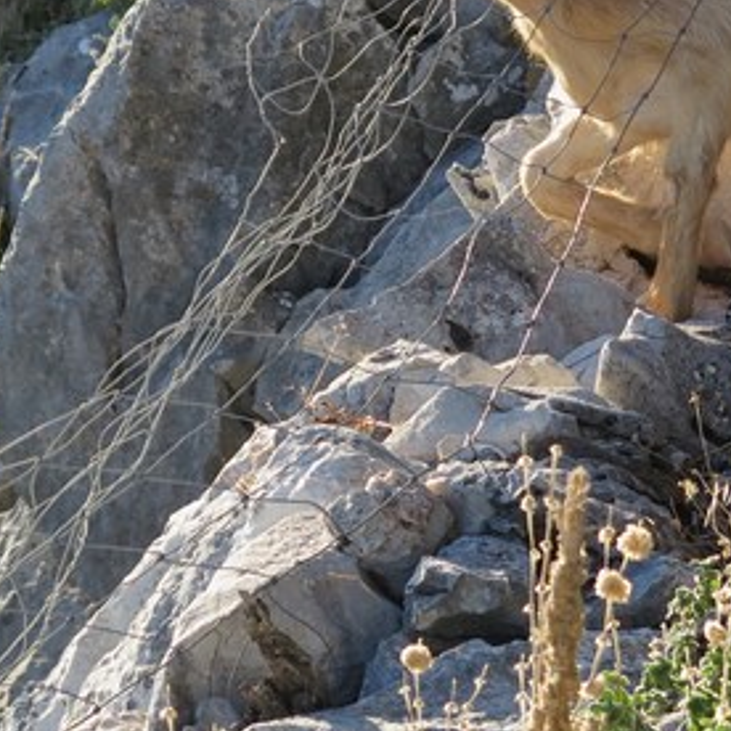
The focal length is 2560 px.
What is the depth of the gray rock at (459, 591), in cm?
524.6
